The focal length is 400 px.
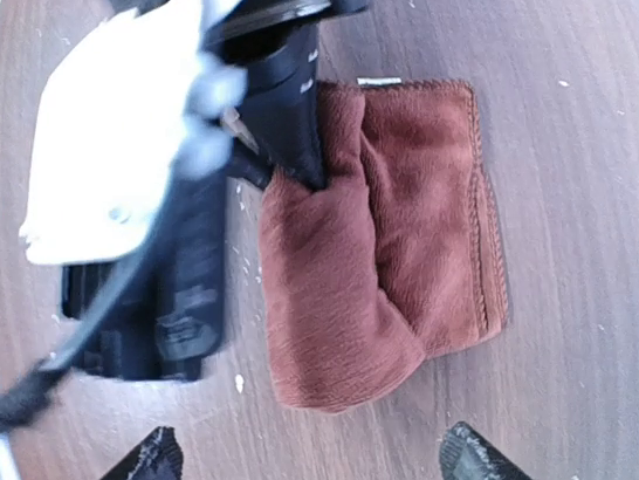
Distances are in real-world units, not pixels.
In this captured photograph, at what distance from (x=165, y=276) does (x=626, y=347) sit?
0.28 metres

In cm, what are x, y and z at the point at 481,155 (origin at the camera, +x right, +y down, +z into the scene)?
(9.3, -4.8, 21.2)

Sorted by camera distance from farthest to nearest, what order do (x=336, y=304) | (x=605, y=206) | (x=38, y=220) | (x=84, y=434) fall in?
(x=605, y=206)
(x=84, y=434)
(x=336, y=304)
(x=38, y=220)

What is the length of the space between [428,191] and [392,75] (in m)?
0.07

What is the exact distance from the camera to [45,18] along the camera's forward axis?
0.21 m

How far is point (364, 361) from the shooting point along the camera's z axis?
14.4cm

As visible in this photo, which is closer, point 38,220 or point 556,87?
point 38,220

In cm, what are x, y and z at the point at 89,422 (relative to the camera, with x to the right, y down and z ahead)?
(-13.7, 11.0, 19.3)

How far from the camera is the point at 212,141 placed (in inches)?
2.57

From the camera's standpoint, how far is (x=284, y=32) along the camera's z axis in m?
0.10

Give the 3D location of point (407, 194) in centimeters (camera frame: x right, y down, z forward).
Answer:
(4.5, -2.3, 19.8)

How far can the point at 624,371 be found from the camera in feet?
0.67

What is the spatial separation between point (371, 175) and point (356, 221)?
0.140 feet

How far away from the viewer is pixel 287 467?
0.20 metres

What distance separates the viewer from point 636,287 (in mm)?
209

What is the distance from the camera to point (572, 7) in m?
0.23

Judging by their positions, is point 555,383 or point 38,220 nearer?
point 38,220

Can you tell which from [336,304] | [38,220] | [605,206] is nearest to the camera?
[38,220]

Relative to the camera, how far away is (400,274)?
0.19m

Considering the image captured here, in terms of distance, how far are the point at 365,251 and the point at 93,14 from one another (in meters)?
0.24

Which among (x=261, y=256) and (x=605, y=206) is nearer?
(x=261, y=256)

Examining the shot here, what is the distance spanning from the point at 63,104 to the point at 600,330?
286mm

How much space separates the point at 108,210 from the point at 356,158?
130 millimetres
